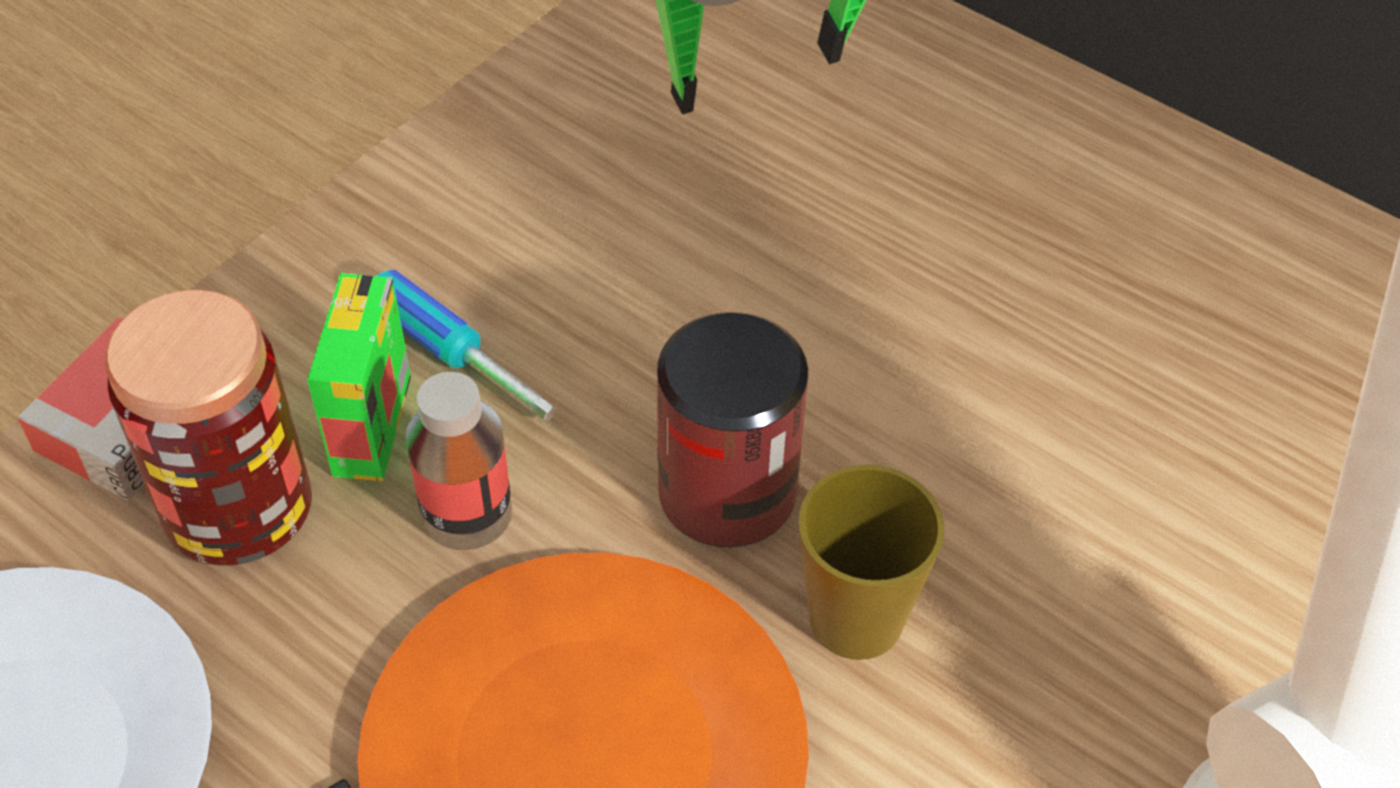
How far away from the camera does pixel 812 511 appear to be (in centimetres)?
84.7

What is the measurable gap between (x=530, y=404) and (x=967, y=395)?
244 mm

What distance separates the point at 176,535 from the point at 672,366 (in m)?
0.269

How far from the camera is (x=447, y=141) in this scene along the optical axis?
3.635 ft

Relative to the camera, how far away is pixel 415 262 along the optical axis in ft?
3.429

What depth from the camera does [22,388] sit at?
6.094ft

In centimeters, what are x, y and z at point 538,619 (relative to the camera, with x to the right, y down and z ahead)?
(-8.1, 11.3, 88.6)

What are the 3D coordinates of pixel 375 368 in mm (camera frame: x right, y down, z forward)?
(-167, -13, 906)

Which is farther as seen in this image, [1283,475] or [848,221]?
[848,221]

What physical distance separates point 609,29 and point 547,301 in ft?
0.791

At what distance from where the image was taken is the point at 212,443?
0.828 metres

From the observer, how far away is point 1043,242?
1061 millimetres

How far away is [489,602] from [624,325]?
8.01 inches

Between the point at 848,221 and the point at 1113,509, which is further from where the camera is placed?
the point at 848,221

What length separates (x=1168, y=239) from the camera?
3.492 feet

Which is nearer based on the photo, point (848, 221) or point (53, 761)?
point (53, 761)

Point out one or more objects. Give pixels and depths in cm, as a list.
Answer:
- can (730, 427): 84.0 cm
- box (360, 377): 88.3 cm

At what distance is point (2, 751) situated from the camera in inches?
33.22
